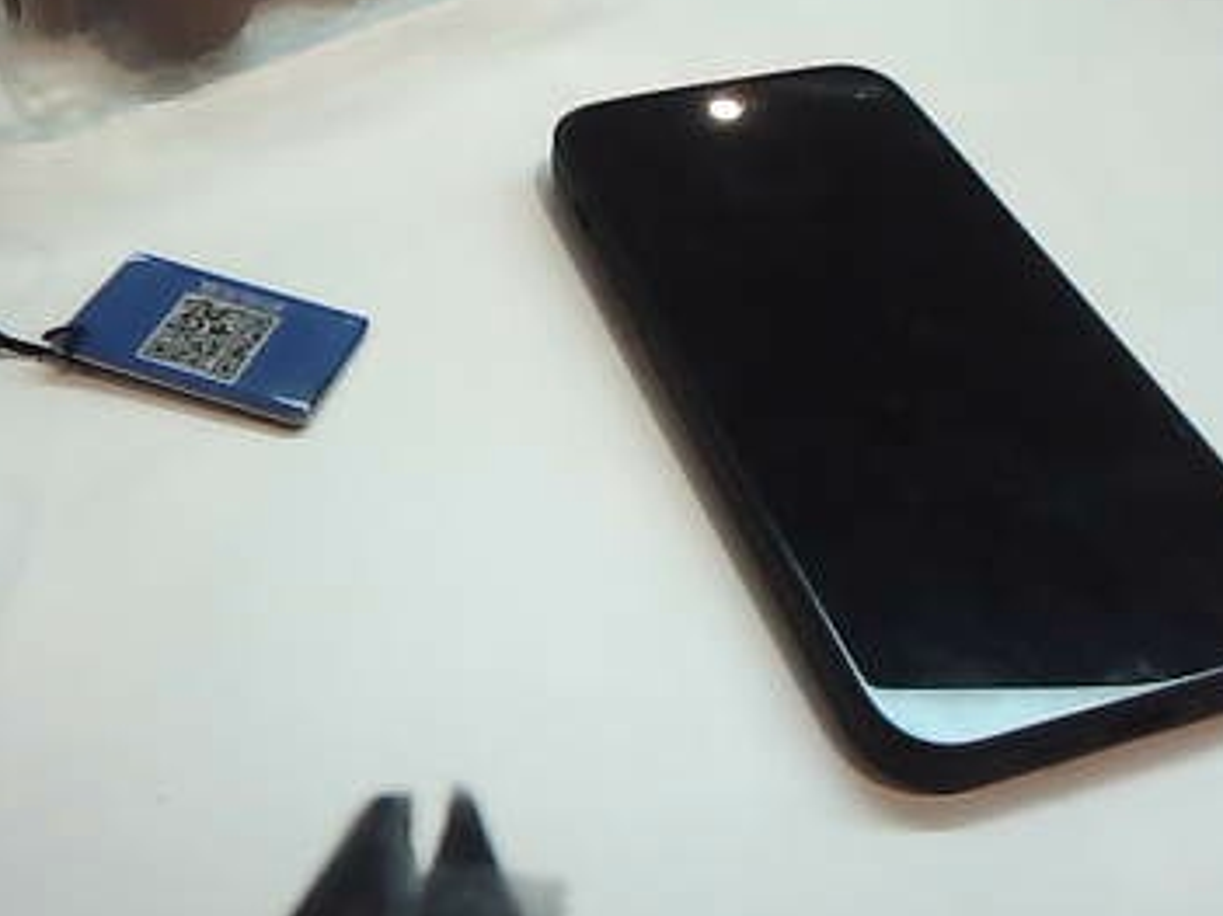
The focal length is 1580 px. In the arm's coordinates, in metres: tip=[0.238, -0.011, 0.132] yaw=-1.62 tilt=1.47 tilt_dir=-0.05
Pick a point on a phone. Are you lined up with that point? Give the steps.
Phone: pixel (935, 419)
Going straight down, the gripper lands: below the picture
Gap right in the picture ≈ 0.072 m
Gap up in the picture ≈ 0.150 m
Picture right, in the arm's axes = (cos(yaw), sin(yaw)) = (cos(-1.62), sin(-1.62)) = (-0.049, -0.999)
Picture up, in the arm's axes = (-sin(yaw), cos(yaw)) = (0.999, -0.049)
Move = gap right · picture right + gap up · picture up = 0.072 · (-0.049, -0.999) + 0.150 · (0.999, -0.049) = (0.146, -0.079) m
Goal = tip + move = (0.238, -0.011) + (0.146, -0.079) = (0.384, -0.090) m
Length of the move = √(0.146² + (-0.079)²) = 0.166 m
Lined up (within 0.02 m)? 0.166 ≥ 0.02, so no
